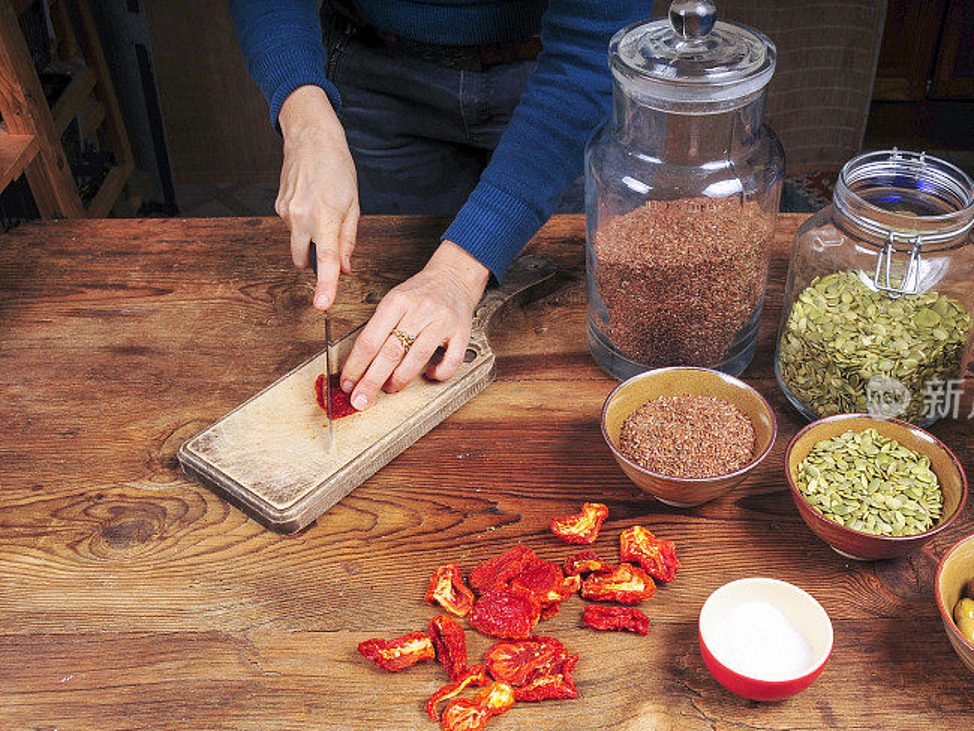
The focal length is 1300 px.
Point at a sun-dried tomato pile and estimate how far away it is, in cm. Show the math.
Location: (517, 617)
Edge pixels: (385, 668), (664, 540)
Span in pixels = sqrt((664 - 385)^2 + (668 - 540)^2) = 307 px
Real span ≈ 21.1 cm
Depth = focal length * real span / span in pixels = 1300 * 21.1 / 307 = 89.3 cm
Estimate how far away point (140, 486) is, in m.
0.997
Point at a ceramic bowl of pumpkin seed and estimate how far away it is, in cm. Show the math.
Location: (874, 484)
Edge pixels: (785, 463), (962, 505)
Span in pixels = sqrt((962 - 785)^2 + (505 - 463)^2) = 182 px
Real span ≈ 13.1 cm
Depth = focal length * real span / span in pixels = 1300 * 13.1 / 182 = 93.6 cm
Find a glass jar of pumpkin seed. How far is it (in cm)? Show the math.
Location: (886, 291)
Edge pixels: (847, 411), (925, 156)
Span in pixels = sqrt((925 - 847)^2 + (411 - 156)^2) = 267 px
Real span ≈ 20.3 cm
Depth = focal length * real span / span in pixels = 1300 * 20.3 / 267 = 98.8 cm
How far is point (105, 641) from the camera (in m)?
0.887
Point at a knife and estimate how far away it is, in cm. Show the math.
Location: (327, 360)
Edge pixels: (313, 243), (331, 448)
Span in pixels = sqrt((331 - 313)^2 + (448 - 243)^2) = 206 px
Real span ≈ 16.1 cm
Depth = focal length * real span / span in pixels = 1300 * 16.1 / 206 = 101.6 cm
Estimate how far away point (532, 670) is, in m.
0.859
